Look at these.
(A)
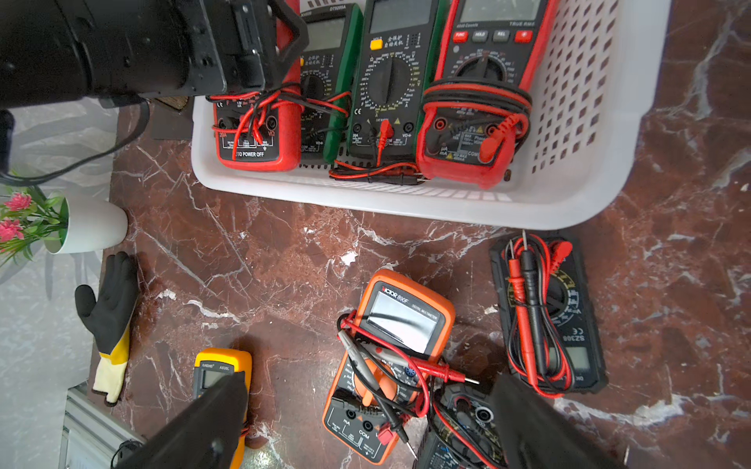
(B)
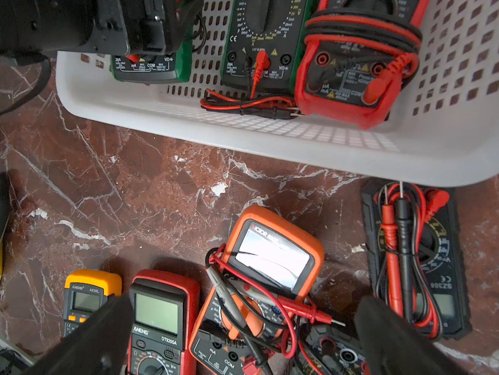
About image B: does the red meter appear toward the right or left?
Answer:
left
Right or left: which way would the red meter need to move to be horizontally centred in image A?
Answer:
left
